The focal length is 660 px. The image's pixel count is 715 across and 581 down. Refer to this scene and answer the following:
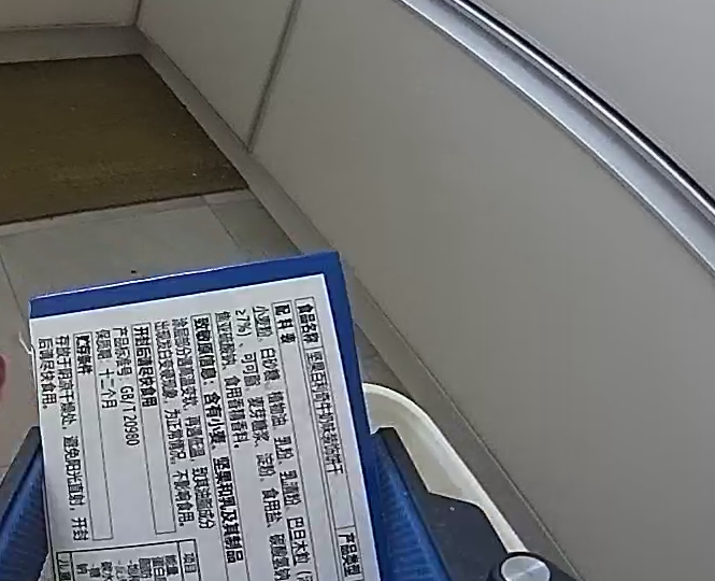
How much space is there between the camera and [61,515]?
0.303 ft

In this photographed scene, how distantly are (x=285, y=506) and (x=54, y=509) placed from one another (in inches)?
1.45

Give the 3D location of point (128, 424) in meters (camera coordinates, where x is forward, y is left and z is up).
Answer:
(0.099, 0.036, -0.022)

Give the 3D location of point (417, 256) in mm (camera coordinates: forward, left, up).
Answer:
(660, -61, 33)

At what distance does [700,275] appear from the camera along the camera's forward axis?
442 mm

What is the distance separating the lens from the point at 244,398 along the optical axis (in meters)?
0.104

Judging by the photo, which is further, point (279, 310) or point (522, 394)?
point (522, 394)

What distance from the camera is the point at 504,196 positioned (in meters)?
0.566

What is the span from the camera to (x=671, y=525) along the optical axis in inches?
19.10

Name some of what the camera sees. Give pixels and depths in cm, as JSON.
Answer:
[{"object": "blue box", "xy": [218, 526], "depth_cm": 9.6}]

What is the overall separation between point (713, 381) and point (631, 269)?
0.354 ft

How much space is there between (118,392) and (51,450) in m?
0.015

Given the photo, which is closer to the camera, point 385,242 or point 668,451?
point 668,451

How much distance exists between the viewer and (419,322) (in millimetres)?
675

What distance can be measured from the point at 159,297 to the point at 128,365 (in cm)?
1.3

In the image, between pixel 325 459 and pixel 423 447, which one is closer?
pixel 325 459

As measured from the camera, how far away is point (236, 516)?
0.097 metres

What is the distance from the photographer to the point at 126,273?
729mm
